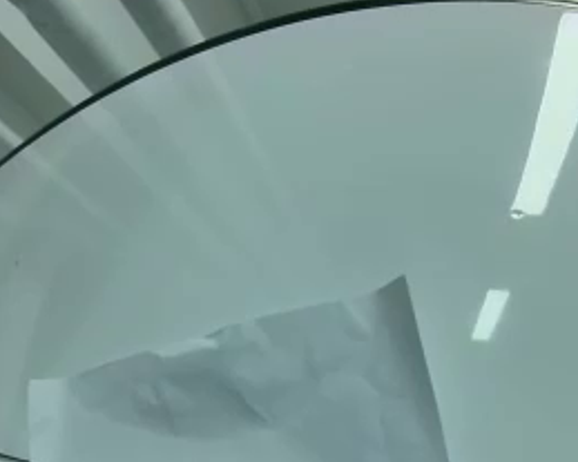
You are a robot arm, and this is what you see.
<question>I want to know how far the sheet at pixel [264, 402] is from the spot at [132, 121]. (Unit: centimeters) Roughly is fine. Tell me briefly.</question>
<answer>Around 31 centimeters, point to point.</answer>
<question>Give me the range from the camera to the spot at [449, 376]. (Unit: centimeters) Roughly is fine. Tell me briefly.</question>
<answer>Close to 10 centimeters.</answer>
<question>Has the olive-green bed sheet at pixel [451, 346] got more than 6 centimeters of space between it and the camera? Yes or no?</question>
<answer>I can't tell, because I don't see any olive-green bed sheet.</answer>
